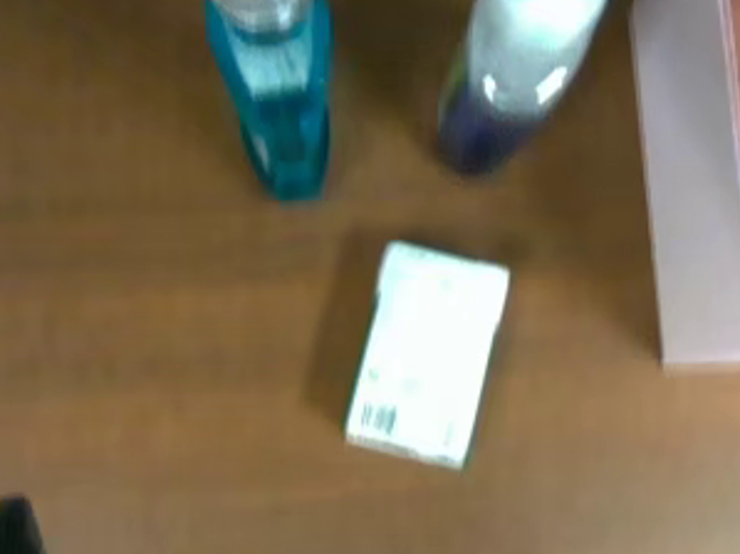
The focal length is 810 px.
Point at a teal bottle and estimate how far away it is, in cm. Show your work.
Position in the image: (271, 30)
Endpoints: (212, 42), (331, 32)
Span in pixels = sqrt((331 - 212)**2 + (42 - 32)**2) = 119 px
Actual span ~ 3.7 cm
Depth = focal length * actual span / span in pixels = 810 * 3.7 / 119 = 25.2 cm
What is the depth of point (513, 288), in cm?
39.0
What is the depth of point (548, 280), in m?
0.393
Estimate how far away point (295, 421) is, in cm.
36.4
